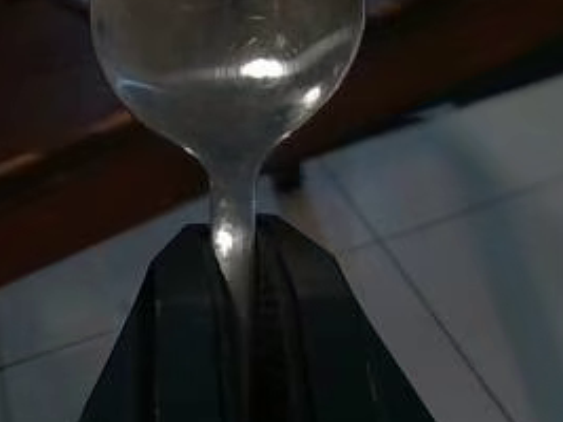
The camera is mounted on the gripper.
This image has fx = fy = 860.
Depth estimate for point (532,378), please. 104.2 cm, roughly.
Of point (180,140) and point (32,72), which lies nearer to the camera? Should be point (180,140).
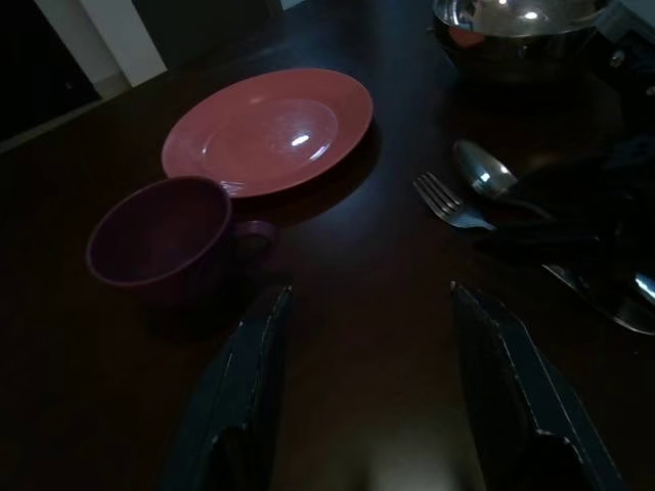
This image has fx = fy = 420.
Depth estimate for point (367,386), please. 24.4 cm, roughly.
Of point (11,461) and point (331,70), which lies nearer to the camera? Should be point (11,461).
